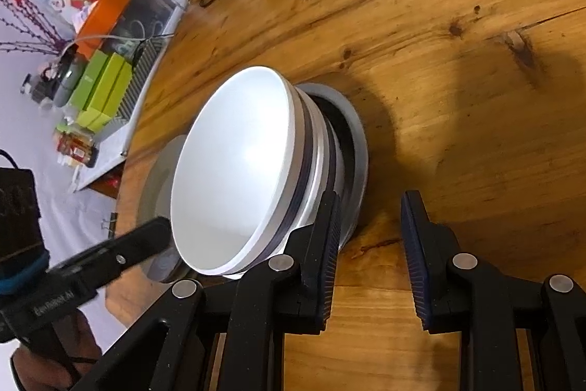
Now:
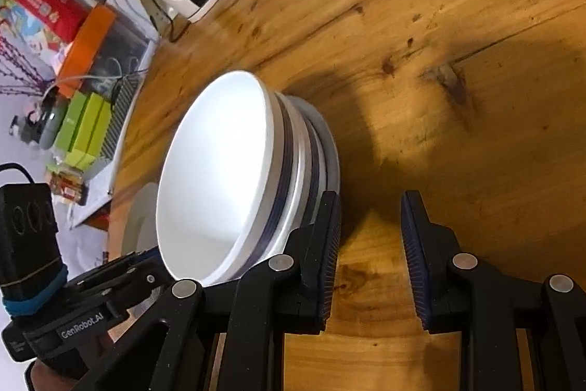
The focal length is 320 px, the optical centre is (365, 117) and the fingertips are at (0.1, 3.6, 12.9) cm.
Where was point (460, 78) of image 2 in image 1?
[527, 43]
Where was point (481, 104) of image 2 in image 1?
[548, 67]
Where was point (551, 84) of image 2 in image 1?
out of view
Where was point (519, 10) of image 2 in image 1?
out of view
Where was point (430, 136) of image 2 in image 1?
[500, 92]
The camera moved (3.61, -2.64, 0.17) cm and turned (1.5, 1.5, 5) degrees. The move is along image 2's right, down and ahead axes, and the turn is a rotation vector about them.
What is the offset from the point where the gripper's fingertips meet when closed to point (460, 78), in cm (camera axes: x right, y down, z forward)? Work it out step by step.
Match in image 1: (527, 43)
Lens distortion: too large to triangulate
Depth by eye: about 17.6 cm
Right of the camera: about 5.4 cm
Down from the camera: about -2.2 cm
From the fingertips = (right, down, depth) - fingertips = (5.4, -2.2, 17.6) - (0.1, 3.6, 12.9) = (5.3, -5.8, 4.7) cm
Between the fingers? no
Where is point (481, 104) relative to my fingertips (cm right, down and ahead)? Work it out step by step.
Match in image 1: (548, 67)
Lens distortion: too large to triangulate
Depth by eye: about 16.3 cm
Right of the camera: about 6.2 cm
Down from the camera: about -0.7 cm
From the fingertips = (right, down, depth) - fingertips = (6.2, -0.7, 16.3) - (0.1, 3.6, 12.9) = (6.1, -4.3, 3.4) cm
Between the fingers? no
